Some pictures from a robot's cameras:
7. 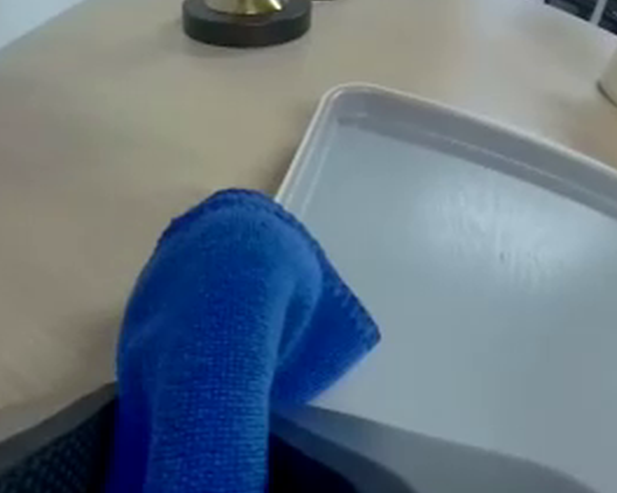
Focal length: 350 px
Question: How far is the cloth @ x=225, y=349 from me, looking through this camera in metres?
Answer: 0.081 meters

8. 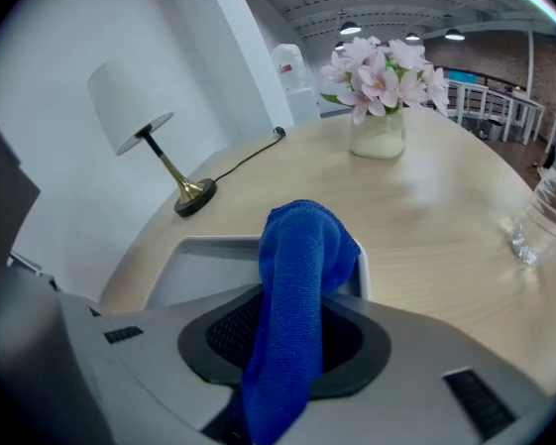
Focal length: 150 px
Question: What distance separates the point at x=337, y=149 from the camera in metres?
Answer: 0.292 meters

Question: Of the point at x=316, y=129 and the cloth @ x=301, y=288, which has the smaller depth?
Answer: the cloth @ x=301, y=288

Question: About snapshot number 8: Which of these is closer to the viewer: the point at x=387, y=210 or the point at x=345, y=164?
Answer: the point at x=387, y=210

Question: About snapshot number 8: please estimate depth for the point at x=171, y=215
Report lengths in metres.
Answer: 0.393 meters

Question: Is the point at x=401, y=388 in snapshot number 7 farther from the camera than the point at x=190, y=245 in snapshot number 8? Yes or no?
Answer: no

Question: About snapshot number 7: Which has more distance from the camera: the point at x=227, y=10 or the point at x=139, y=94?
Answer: the point at x=227, y=10

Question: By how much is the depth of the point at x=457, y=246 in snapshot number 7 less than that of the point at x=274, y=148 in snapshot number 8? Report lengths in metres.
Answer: 0.252 meters

